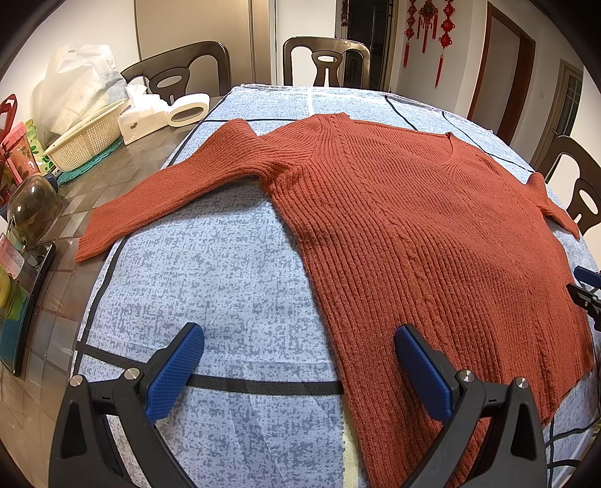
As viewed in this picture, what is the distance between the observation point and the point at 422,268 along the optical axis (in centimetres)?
12.2

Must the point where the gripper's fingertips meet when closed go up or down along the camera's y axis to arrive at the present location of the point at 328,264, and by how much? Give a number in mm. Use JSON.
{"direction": "up", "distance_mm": 31}

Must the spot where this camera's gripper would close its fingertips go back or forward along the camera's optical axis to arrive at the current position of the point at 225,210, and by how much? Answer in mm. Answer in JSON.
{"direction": "forward", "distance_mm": 30}

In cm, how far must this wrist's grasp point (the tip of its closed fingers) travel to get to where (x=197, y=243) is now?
8.0

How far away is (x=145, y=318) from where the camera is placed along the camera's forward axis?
109 mm

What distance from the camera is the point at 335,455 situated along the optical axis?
0.073 meters

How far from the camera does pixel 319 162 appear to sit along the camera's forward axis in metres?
0.187

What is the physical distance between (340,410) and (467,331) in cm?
8.2

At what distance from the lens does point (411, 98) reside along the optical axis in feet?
7.343

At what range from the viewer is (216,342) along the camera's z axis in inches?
4.13

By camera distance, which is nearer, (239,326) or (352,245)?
(239,326)

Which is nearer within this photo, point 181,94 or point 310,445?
point 310,445

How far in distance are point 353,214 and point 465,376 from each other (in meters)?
0.116

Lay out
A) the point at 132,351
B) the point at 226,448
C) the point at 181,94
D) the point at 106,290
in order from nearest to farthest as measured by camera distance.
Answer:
the point at 226,448 → the point at 132,351 → the point at 106,290 → the point at 181,94

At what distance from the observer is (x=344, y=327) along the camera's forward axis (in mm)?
107

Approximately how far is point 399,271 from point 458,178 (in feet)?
0.579

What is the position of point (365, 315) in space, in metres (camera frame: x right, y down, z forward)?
(0.034, 0.029, 0.110)

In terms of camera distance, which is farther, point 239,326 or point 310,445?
point 239,326

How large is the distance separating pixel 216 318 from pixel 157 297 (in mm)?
41

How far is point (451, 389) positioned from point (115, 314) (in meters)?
0.175

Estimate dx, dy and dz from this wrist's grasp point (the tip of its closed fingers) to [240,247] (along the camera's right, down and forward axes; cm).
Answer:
(-3.5, -4.1, 1.1)

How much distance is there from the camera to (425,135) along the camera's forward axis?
0.912 feet

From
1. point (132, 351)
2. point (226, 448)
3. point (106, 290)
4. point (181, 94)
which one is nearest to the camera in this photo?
point (226, 448)

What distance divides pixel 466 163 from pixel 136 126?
1.761 ft

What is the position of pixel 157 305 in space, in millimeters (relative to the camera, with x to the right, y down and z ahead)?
(-81, 28, 114)

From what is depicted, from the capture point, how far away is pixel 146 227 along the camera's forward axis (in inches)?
5.97

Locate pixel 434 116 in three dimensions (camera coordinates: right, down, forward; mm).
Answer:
(303, -313, 374)
